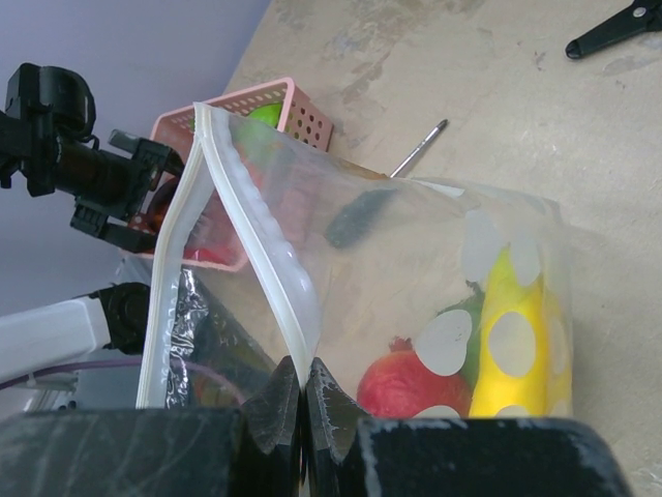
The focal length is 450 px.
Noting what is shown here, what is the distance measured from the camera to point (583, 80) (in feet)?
1.181

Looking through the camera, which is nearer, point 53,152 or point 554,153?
point 554,153

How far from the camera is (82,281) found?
0.728m

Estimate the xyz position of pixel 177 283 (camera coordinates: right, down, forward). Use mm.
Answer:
(-62, 14, 176)

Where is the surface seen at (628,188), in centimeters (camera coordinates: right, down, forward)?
(20.6, -4.1, 32.0)

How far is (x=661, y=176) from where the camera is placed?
309 millimetres

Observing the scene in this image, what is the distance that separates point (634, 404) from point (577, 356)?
41 mm

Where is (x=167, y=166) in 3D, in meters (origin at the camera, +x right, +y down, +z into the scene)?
(-0.198, -0.099, 0.532)

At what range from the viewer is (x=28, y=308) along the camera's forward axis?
68.9 centimetres

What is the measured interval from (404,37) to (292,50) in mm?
195

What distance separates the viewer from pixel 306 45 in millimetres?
611

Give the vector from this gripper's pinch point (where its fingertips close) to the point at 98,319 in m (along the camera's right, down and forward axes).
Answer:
(-0.223, 0.033, 0.289)

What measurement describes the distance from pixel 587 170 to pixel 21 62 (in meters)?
0.653

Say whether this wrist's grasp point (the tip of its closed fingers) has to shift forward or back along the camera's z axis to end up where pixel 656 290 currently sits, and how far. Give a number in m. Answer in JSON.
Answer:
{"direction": "forward", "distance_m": 0.148}

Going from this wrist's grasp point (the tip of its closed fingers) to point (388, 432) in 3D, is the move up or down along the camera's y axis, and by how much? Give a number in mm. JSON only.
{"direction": "up", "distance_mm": 24}

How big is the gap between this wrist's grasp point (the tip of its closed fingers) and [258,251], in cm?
4.5

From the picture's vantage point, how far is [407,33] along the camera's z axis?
498mm

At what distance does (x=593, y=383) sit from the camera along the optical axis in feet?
0.982

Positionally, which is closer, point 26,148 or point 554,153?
point 554,153

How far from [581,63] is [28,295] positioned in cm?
78.0

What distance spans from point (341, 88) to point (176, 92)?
0.304 m

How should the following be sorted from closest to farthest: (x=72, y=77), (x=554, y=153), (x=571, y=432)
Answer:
(x=571, y=432), (x=554, y=153), (x=72, y=77)

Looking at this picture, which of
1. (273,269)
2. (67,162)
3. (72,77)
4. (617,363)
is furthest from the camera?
(72,77)

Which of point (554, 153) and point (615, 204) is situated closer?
point (615, 204)

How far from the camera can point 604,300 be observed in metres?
0.309

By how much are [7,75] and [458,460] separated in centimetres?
71.4

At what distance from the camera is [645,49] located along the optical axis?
0.338 meters
